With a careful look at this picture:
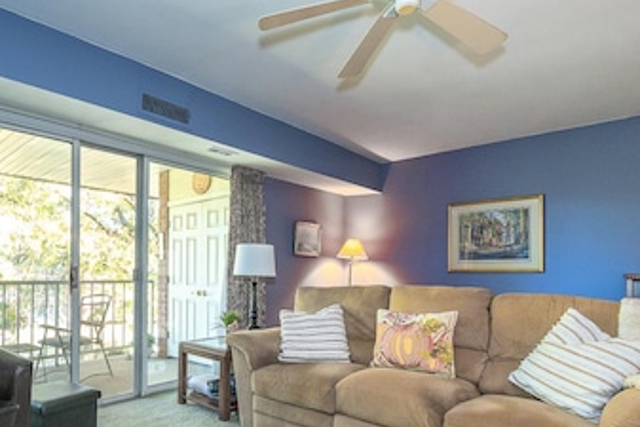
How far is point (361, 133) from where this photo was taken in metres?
4.94

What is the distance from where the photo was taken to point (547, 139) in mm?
5095

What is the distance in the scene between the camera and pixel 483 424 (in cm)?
206

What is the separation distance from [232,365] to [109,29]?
2.39 m

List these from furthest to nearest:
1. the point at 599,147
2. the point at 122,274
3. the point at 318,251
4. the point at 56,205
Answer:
1. the point at 318,251
2. the point at 599,147
3. the point at 122,274
4. the point at 56,205

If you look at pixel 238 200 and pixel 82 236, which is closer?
pixel 82 236

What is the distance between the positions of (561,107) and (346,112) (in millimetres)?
1788

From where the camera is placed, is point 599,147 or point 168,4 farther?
point 599,147

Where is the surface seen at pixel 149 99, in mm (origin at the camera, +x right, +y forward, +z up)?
(-1232, 3260, 781)

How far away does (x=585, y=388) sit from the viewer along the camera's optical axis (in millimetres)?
2130

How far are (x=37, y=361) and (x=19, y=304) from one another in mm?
619

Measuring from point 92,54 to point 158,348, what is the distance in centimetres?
337

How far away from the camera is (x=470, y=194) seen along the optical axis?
544 centimetres

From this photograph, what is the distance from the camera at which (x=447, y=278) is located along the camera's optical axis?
546 centimetres

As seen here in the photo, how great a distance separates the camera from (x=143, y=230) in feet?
12.5

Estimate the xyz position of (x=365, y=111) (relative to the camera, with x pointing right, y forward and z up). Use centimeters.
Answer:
(34, 428, 85)

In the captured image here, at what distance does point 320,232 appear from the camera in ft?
19.0

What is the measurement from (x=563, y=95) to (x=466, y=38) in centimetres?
218

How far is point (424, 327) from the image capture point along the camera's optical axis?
9.65ft

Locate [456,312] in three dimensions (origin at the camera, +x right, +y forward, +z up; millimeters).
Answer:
(828, 3000, -647)

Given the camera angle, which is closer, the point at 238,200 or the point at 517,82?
the point at 517,82

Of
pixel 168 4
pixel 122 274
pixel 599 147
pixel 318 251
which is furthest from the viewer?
pixel 318 251

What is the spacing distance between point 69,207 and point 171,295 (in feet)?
6.75
